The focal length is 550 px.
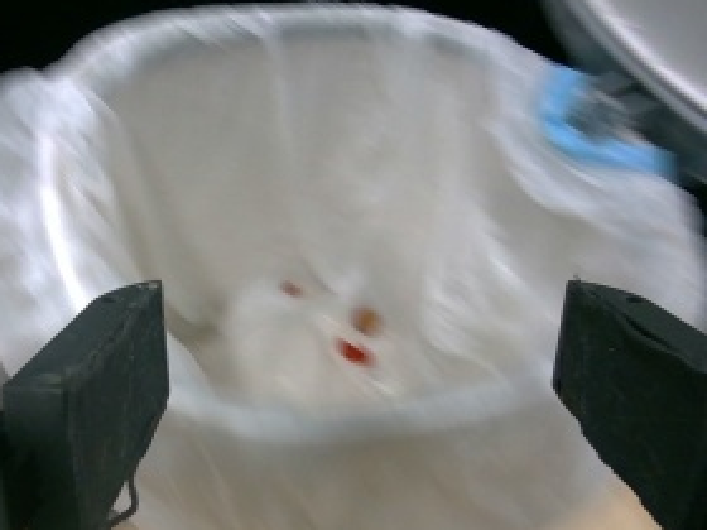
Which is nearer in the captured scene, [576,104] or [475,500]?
[475,500]

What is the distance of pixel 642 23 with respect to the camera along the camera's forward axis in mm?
212

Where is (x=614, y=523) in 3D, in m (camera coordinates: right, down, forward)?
(0.175, 0.174, 0.377)

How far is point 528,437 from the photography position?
0.472ft

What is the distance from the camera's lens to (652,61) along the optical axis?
0.689 ft

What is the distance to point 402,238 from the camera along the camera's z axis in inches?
12.76

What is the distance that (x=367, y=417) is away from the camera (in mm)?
127

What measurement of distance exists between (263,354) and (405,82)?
183 millimetres

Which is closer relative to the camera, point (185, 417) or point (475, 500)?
point (185, 417)

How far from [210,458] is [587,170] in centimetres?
16.8

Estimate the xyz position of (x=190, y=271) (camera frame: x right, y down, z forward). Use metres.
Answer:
(-0.095, 0.004, 0.312)

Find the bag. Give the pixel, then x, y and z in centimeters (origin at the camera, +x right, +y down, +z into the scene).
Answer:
(334, 162), at (-1.1, -5.6, 30.1)

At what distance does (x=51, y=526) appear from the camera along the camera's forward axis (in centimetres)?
6.4

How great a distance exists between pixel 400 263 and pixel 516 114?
0.124 m

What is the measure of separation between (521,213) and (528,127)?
0.035 meters

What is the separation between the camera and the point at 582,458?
0.155 metres

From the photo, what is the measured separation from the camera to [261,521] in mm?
153

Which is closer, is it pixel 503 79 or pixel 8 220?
pixel 8 220
